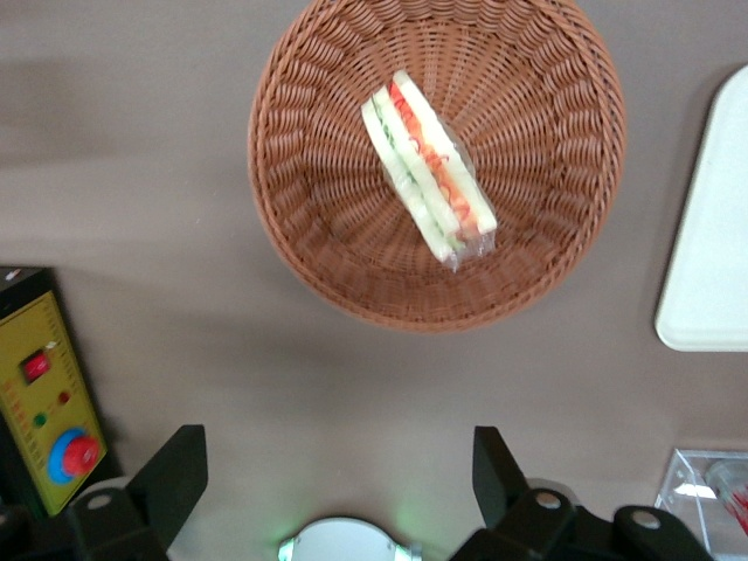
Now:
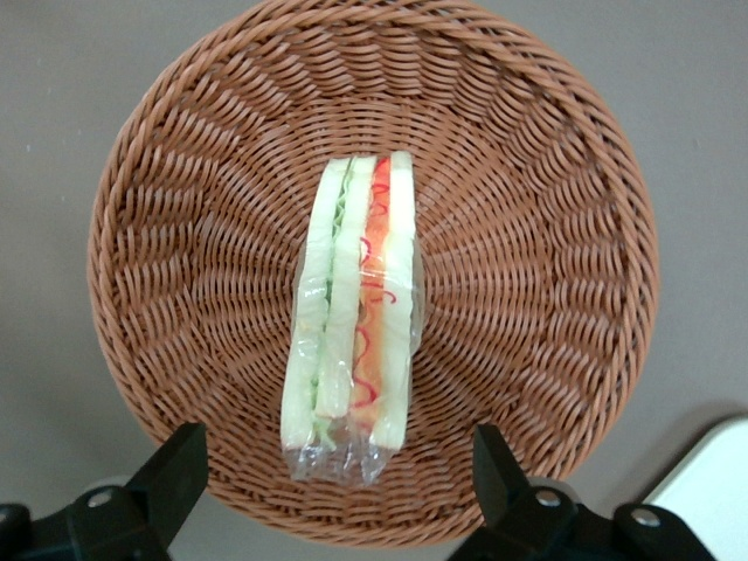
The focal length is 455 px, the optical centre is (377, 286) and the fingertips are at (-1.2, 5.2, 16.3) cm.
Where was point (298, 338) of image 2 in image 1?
[412, 208]
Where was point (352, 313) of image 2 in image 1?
[431, 180]
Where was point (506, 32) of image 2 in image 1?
out of view
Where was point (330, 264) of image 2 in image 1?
[403, 164]
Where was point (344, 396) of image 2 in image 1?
[454, 219]
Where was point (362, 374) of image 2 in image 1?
[455, 204]
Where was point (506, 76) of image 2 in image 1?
out of view
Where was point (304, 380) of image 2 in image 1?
[429, 225]
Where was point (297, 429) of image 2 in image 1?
[441, 249]
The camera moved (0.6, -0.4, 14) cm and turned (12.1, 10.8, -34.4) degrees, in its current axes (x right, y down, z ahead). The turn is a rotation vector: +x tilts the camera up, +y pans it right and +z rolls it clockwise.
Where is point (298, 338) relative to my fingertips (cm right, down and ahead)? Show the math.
Match in image 1: (412, 208)
Lens distortion: small
Corrected for the turn = (412, 208) rotated by (-12.1, -10.8, 34.4) degrees = (340, 307)
Disparity in x = 340 - 298 = 42 px
Pixels from centre = 340 - 377 = -37 px
Depth = (focal length × move right - pixels from centre × move ahead) / disparity = (455 × 0.6 - (-37) × 14) / 42 = (273 - (-518)) / 42 = 791 / 42 = 18.8 cm
Right of the camera = (x - centre x) × depth / focal length = (298 - 377) × 18.8 / 455 = -3.3 cm
Down from the camera = (y - centre y) × depth / focal length = (338 - 286) × 18.8 / 455 = 2.1 cm
From the fingertips = (right, down, depth) - fingertips = (-3.3, 2.1, 18.8) - (-1.2, 5.2, 16.3) = (-2.1, -3.1, 2.5) cm
Between the fingers? no
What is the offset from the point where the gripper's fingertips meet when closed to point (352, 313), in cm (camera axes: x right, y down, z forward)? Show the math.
Match in image 1: (431, 180)
Lens distortion: small
Corrected for the turn = (431, 180) rotated by (-12.1, -10.8, 34.4) degrees = (371, 296)
Disparity in x = 371 - 352 = 19 px
Pixels from centre = 371 - 377 = -6 px
Depth = (focal length × move right - pixels from centre × move ahead) / disparity = (455 × 0.6 - (-6) × 14) / 19 = (273 - (-84)) / 19 = 357 / 19 = 18.8 cm
Right of the camera = (x - centre x) × depth / focal length = (352 - 377) × 18.8 / 455 = -1.0 cm
Down from the camera = (y - centre y) × depth / focal length = (313 - 286) × 18.8 / 455 = 1.1 cm
From the fingertips = (right, down, depth) - fingertips = (-1.0, 1.1, 18.8) - (-1.2, 5.2, 16.3) = (0.2, -4.1, 2.5) cm
Between the fingers? no
